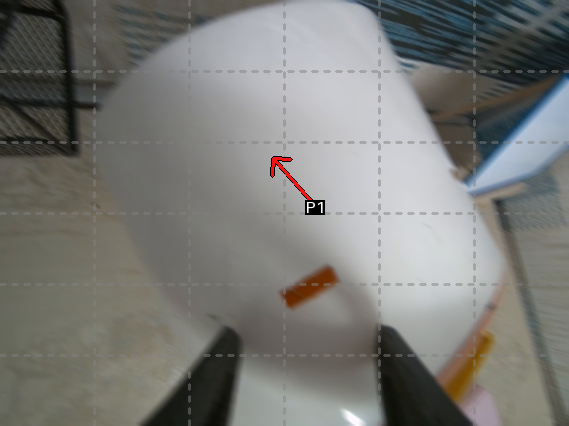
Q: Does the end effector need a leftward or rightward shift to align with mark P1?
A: Left.
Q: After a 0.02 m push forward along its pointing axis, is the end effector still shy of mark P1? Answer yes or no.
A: Yes.
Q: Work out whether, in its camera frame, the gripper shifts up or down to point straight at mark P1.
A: Up.
